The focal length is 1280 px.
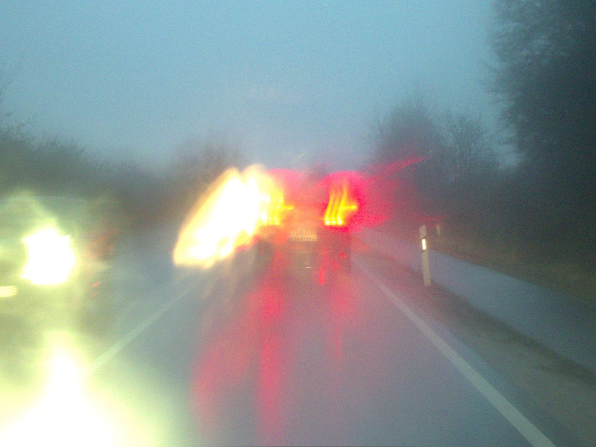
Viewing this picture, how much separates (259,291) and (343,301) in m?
1.45

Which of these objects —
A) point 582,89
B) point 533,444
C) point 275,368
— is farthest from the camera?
point 582,89

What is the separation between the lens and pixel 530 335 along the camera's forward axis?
616 inches

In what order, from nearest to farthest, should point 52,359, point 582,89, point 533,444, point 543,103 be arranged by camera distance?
point 533,444
point 52,359
point 582,89
point 543,103

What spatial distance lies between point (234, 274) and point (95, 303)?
5.95m

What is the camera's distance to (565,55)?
31266 millimetres

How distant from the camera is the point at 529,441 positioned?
8362mm

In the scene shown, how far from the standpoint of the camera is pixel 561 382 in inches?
461

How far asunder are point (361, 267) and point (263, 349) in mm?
2162

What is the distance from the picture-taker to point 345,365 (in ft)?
71.3

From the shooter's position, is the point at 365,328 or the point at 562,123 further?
the point at 562,123

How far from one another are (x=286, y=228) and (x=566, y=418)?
12.6 meters

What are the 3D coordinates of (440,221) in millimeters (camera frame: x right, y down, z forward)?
(2538, -36, 22724)

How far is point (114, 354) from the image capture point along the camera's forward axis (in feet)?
40.3

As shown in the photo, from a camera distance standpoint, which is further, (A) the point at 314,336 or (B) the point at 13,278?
(A) the point at 314,336

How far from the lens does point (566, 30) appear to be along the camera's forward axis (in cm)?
3129

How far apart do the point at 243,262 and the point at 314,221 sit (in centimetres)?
140

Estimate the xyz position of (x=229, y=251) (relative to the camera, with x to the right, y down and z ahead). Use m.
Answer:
(-1.17, 0.48, 21.74)

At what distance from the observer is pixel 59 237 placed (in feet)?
51.4

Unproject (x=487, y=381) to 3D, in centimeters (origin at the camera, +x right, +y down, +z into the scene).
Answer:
(157, 130, 1059)

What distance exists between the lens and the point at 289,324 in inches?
853

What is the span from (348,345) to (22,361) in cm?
748

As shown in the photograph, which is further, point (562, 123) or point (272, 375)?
point (562, 123)
